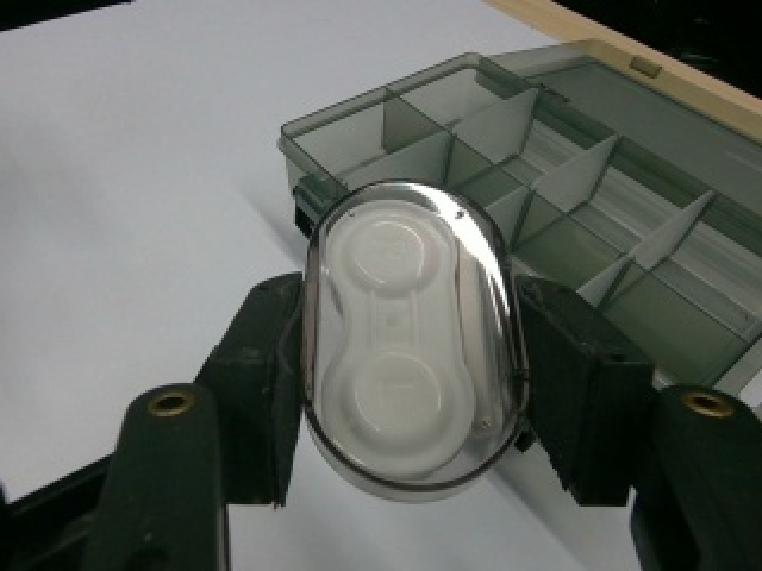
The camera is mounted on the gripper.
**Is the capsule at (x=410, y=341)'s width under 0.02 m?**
No

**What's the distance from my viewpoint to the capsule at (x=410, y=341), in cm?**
8 cm

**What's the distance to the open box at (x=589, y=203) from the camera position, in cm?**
27 cm

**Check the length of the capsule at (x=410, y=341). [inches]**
2 in

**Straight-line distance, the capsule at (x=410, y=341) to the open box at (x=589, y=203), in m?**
0.23 m

